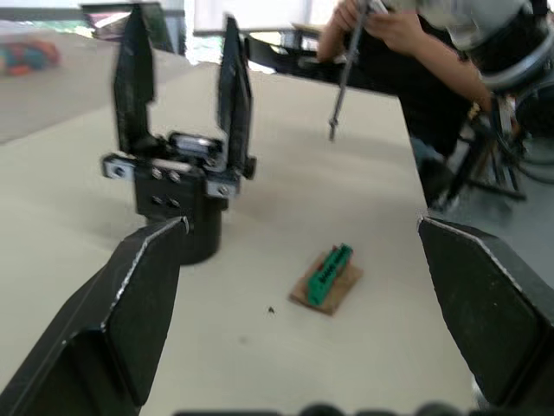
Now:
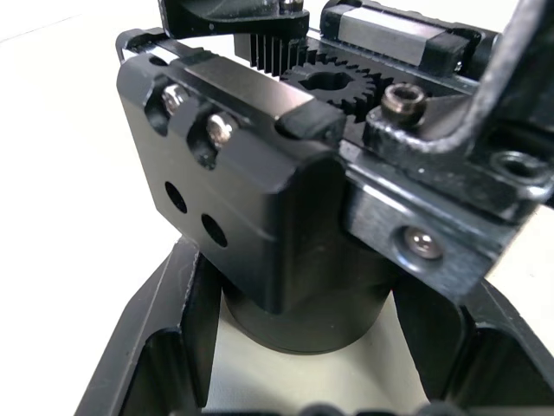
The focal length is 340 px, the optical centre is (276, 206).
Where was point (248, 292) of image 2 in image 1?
on the gripper
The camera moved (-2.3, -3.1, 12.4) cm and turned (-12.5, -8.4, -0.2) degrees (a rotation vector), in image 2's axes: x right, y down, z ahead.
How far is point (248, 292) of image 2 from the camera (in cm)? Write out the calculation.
Same point in image 1: it moves with the camera, so can't triangulate
Estimated depth ≈ 5.6 cm
